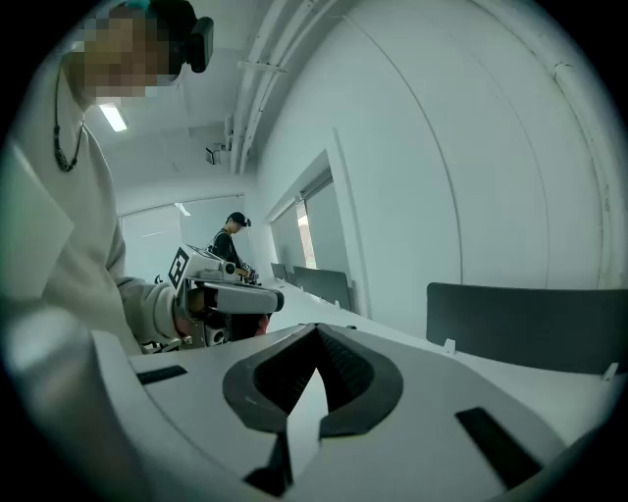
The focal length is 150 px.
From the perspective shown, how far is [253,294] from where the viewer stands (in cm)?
15.7

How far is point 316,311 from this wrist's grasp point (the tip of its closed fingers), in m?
0.88

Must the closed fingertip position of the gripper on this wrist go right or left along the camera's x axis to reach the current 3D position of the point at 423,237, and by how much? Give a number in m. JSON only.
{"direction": "right", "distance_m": 0.418}

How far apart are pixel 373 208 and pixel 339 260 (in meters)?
0.64

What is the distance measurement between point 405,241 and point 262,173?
2337 millimetres

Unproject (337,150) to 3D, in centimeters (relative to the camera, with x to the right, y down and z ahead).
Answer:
(11.6, -57.5, 75.0)

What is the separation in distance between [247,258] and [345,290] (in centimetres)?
203.3

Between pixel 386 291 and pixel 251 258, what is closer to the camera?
pixel 386 291

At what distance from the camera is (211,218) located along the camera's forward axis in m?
2.06

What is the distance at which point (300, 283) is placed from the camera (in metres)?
1.37

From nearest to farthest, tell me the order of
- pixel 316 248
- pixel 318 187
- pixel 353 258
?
pixel 353 258, pixel 318 187, pixel 316 248

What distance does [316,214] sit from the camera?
1.40 metres

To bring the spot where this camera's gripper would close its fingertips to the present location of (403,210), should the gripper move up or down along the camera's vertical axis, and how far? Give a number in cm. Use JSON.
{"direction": "up", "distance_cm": 21.8}

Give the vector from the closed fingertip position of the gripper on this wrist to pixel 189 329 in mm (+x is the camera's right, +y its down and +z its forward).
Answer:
(-182, 66, 57)

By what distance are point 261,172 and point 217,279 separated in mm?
2493

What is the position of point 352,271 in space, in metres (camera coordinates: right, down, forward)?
(0.206, 0.119, 0.827)

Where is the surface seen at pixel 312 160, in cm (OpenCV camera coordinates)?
(-3.2, -66.7, 99.2)

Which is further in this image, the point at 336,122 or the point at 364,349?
the point at 336,122

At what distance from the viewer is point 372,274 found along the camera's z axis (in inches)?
29.24

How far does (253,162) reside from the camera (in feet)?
7.89

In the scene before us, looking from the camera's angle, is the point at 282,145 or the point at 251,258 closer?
the point at 282,145

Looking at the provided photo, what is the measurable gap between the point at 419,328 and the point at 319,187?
1.26 metres

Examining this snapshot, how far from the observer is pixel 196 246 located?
1917 mm

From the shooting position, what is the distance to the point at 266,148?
183.5cm

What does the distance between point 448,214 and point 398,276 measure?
13.07 inches

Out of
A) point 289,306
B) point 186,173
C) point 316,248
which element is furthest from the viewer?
point 186,173

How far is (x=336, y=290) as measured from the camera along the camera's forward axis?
34.78 inches
